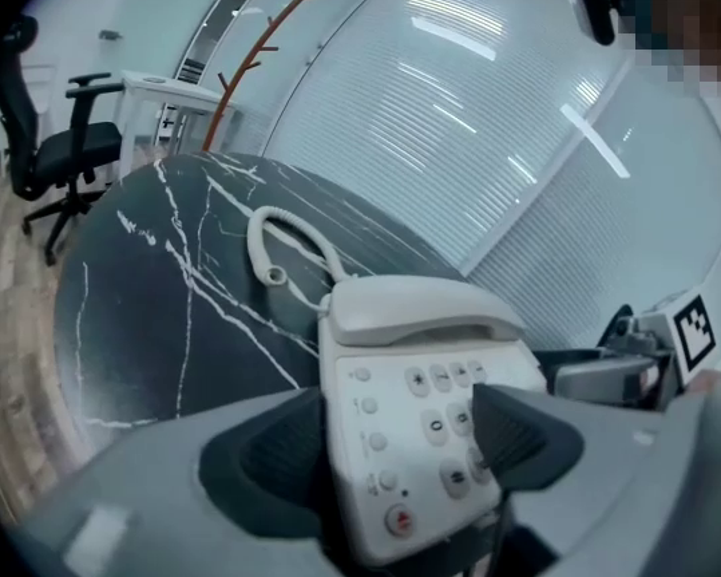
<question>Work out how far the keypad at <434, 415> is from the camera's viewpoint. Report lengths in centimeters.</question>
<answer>Approximately 8.9 centimeters.</answer>
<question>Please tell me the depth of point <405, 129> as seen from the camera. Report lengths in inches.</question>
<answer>Approximately 25.3 inches.</answer>
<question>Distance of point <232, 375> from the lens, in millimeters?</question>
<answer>Approximately 102 millimeters.</answer>
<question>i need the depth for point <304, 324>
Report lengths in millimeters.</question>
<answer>Approximately 159 millimeters.</answer>
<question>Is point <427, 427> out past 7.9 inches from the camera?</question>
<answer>Nope.</answer>
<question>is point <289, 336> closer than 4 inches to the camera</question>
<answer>Nope.</answer>
